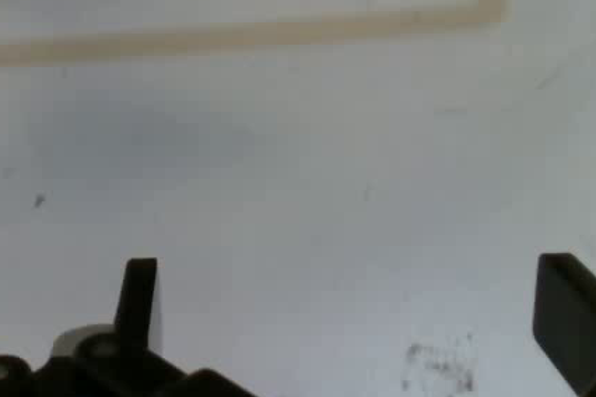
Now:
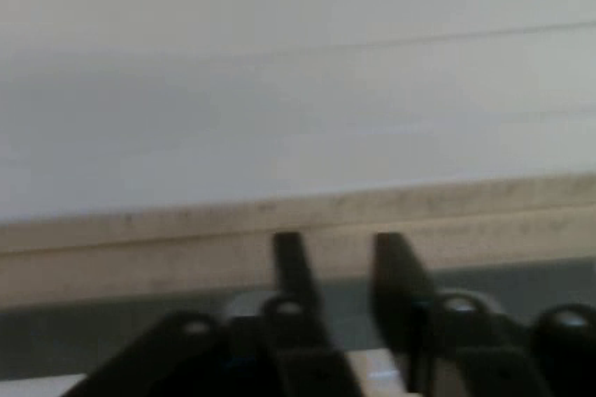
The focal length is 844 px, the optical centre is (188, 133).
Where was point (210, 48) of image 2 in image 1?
out of view
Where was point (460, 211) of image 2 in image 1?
out of view
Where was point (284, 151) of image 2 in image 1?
out of view
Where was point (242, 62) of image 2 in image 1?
out of view
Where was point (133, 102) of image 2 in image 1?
out of view
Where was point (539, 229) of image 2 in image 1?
out of view
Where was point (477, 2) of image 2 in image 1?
out of view
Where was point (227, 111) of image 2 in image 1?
out of view
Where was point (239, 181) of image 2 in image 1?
out of view
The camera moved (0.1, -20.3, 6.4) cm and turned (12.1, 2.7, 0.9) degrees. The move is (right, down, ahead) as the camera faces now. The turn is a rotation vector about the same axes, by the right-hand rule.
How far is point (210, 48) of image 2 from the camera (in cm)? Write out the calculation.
Match in image 1: out of view, so can't triangulate
Depth ≈ 28.6 cm
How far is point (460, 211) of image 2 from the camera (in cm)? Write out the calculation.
Match in image 1: out of view, so can't triangulate
Depth ≈ 25.8 cm
